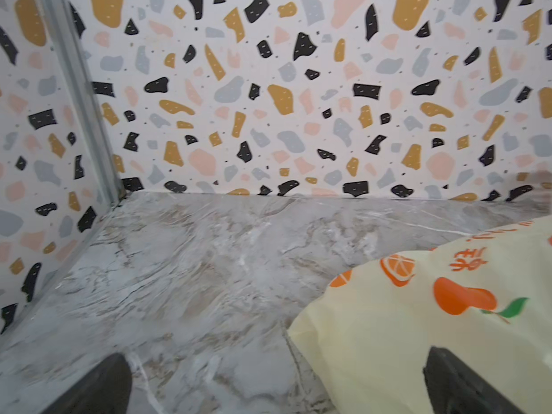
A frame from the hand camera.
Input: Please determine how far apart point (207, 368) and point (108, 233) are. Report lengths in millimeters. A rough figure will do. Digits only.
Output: 313
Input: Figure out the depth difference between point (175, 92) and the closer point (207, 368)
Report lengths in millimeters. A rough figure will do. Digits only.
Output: 222
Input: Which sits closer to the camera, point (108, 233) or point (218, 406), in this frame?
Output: point (218, 406)
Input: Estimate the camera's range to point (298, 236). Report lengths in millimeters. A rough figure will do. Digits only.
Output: 514
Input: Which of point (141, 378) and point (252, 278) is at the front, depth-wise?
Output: point (141, 378)
